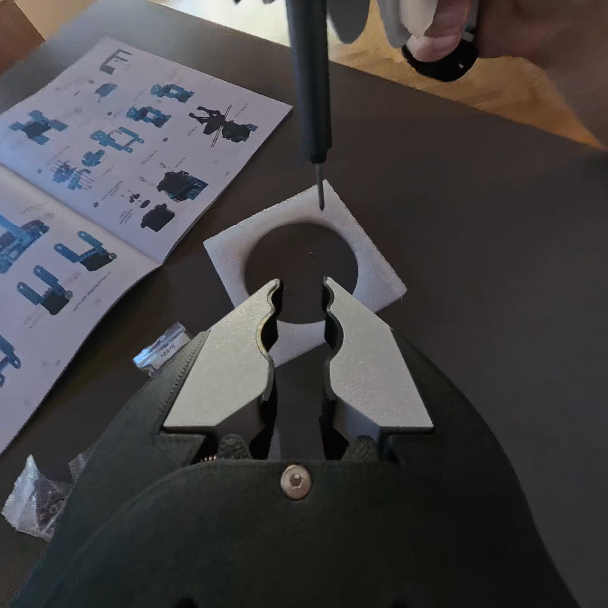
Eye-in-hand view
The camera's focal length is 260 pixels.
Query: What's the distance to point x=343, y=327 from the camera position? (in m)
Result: It's roughly 0.096 metres from the lens.
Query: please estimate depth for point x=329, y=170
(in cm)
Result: 23.7 centimetres, roughly.
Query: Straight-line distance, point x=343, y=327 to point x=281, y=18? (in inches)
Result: About 119.6 inches.
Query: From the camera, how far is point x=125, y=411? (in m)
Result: Depth: 0.069 metres.
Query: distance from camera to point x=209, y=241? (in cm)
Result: That's 20.6 centimetres.
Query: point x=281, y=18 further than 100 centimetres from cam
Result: yes
